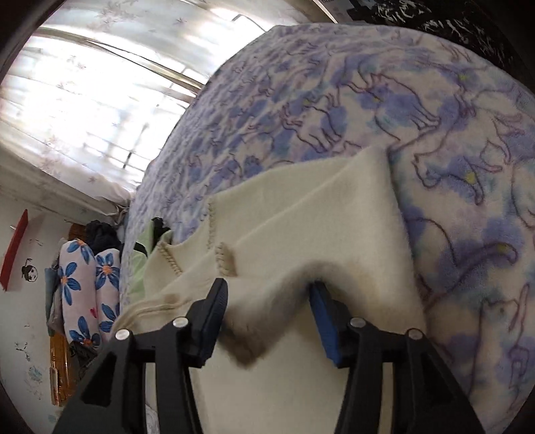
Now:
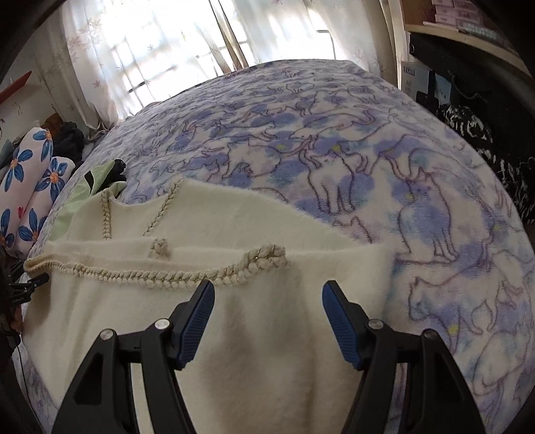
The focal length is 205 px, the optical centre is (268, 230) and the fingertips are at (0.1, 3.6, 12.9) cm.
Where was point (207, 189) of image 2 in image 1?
[234, 191]
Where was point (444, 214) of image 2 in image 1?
[409, 95]
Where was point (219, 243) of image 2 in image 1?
[263, 219]
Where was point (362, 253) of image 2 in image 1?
[359, 160]
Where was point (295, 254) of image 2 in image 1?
[315, 192]
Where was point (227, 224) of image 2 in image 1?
[261, 203]
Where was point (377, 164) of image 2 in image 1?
[340, 93]
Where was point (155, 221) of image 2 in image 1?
[210, 238]
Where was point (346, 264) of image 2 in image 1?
[352, 176]
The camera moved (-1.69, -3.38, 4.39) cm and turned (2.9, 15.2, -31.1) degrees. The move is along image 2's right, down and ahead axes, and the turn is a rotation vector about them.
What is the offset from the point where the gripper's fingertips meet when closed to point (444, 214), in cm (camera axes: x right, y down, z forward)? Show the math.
In image 1: (409, 95)
Lens distortion: too large to triangulate
Estimated depth ≈ 15.2 cm
Right of the camera ≈ 18.1 cm
Down from the camera ≈ -1.6 cm
From the fingertips = (right, down, depth) − fingertips = (18.1, -1.6, 15.2) − (0.1, 3.6, 12.9) = (18.0, -5.2, 2.3) cm
Between the fingers? no
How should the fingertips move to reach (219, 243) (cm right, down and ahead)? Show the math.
In image 1: (263, 219)
Lens distortion: small
Without the rotation = (263, 219) rotated by (-2.9, -15.2, 31.1) degrees = (214, 213)
Disparity in y = 213 − 243 = -30 px
Pixels from centre = 213 − 230 = -17 px
Depth = (focal length × move down − pixels from centre × move ahead) / disparity = (205 × (-3.38) − (-17) × 4.39) / (-30) = (-692.9 − (-74.63)) / (-30) = -618.27 / (-30) = 20.6 cm
Right of the camera = (x − centre x) × depth / focal length = (219 − 268) × 20.6 / 205 = -4.9 cm
Down from the camera = (y − centre y) × depth / focal length = (243 − 230) × 20.6 / 205 = 1.3 cm
From the fingertips = (right, down, depth) − fingertips = (-4.9, 1.3, 20.6) − (0.1, 3.6, 12.9) = (-5.0, -2.3, 7.7) cm
Between the fingers? no
